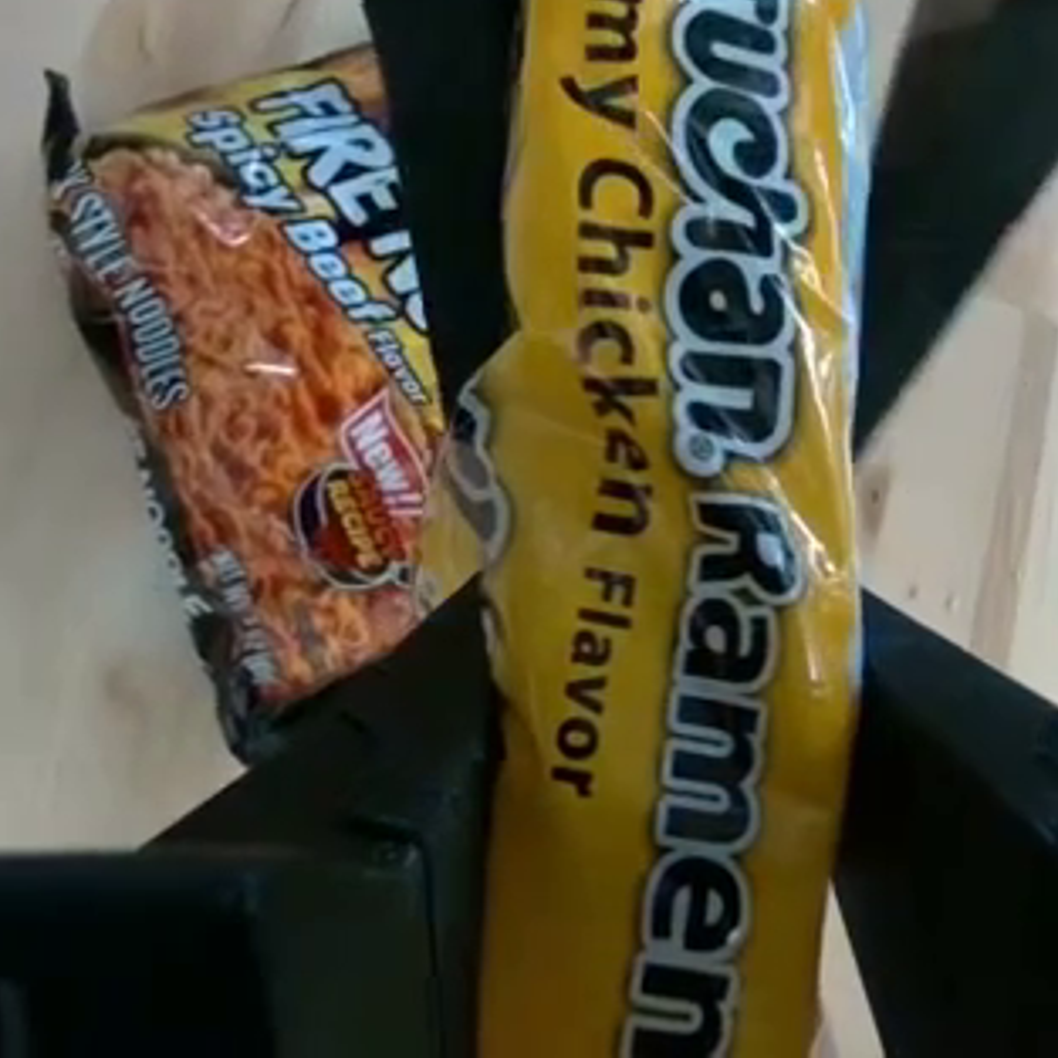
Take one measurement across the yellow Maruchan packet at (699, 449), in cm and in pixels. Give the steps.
True size ~ 3.0 cm
Endpoints: (452, 445), (851, 453)
Apparent size = sqrt((851 - 452)**2 + (453 - 445)**2) = 399 px
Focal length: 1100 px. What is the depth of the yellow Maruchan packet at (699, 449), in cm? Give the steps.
Distance = focal length * true size / apparent size = 1100 * 3.0 / 399 = 8.3 cm
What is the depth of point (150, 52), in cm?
24.9
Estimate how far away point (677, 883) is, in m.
0.076
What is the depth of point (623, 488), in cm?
7.8
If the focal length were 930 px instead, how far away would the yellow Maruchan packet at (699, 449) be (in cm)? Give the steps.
Distance = focal length * true size / apparent size = 930 * 3.0 / 399 = 7.0 cm
